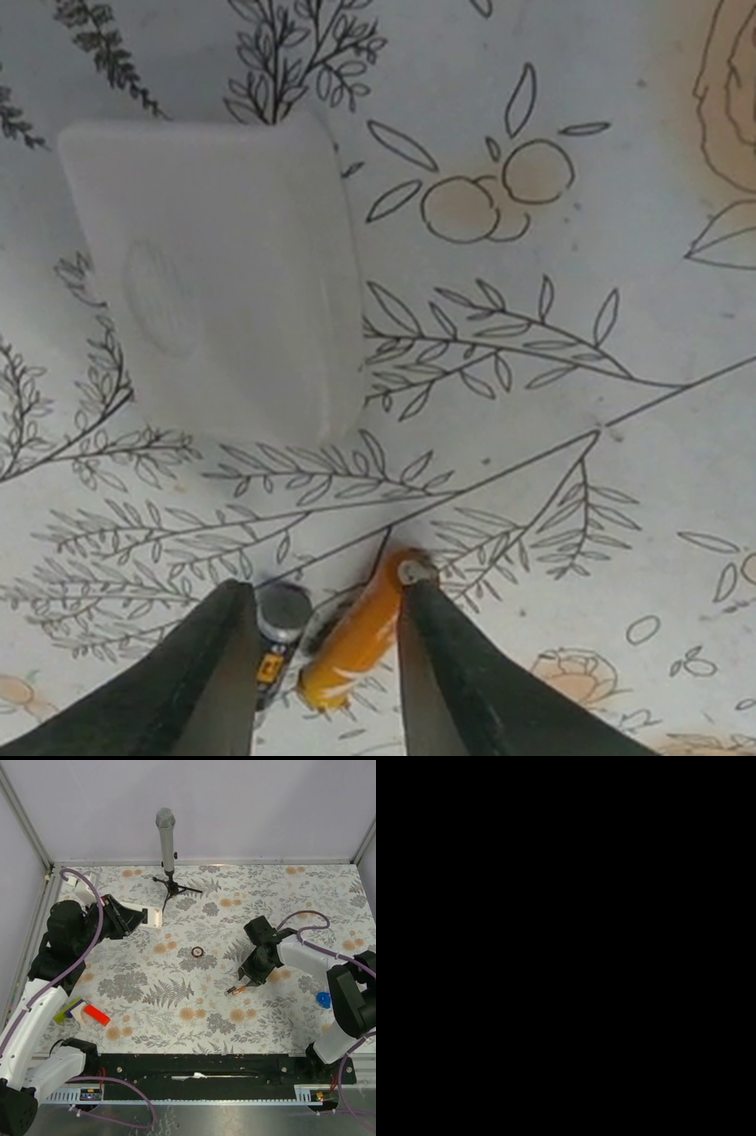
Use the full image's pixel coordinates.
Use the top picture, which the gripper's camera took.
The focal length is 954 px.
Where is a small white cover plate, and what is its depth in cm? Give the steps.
Position in the image: (216, 277)
Edge pixels: (98, 288), (364, 277)
Size in pixels = √((364 − 98)² + (288 − 277)²) = 266 px
Physical size ≈ 3.7 cm
Depth = focal length × physical size ÷ size in pixels = 954 × 3.7 ÷ 266 = 13.3 cm
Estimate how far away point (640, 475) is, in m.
0.141
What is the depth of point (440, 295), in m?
0.127
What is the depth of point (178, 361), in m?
0.139
